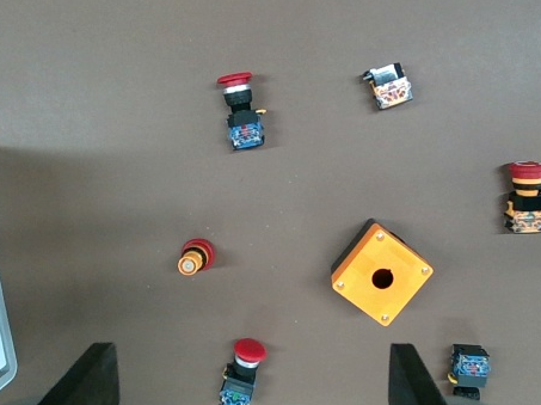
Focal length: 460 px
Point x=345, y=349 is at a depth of 21.4 in.
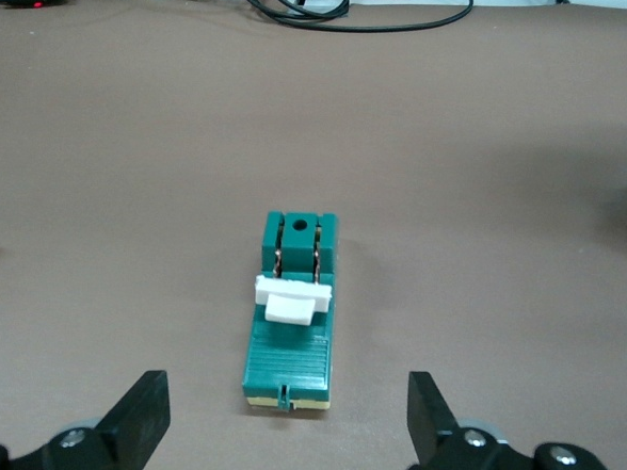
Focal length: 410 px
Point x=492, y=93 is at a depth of 15.9 in.
